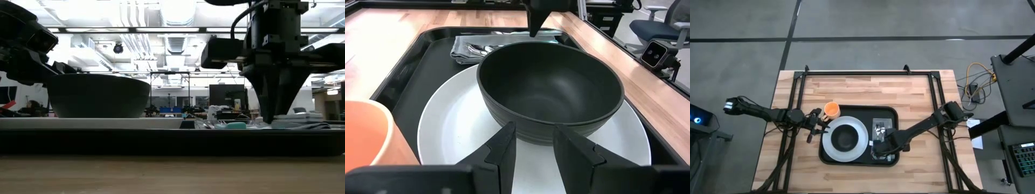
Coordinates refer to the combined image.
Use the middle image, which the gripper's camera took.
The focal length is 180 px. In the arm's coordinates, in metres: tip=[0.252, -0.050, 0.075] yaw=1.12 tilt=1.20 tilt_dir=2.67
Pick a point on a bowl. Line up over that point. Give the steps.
Bowl: at (550, 91)
Going straight down, the gripper lands at: (523, 187)
Offset right in the image: about 0.037 m
Offset up in the image: about 0.123 m
Image right, in the arm's axes = (cos(yaw), sin(yaw)) = (cos(1.12), sin(1.12)) = (0.436, 0.900)
Image up, in the arm's axes = (-sin(yaw), cos(yaw)) = (-0.900, 0.436)
Move = offset right * image right + offset up * image up = 0.037 * (0.436, 0.900) + 0.123 * (-0.900, 0.436) = (-0.095, 0.087) m
Goal = tip + move = (0.252, -0.050) + (-0.095, 0.087) = (0.157, 0.037) m
Distance to move = sqrt((-0.095)^2 + 0.087^2) = 0.129 m
Lined up already (within 0.02 m)? 0.129 >= 0.02, so no
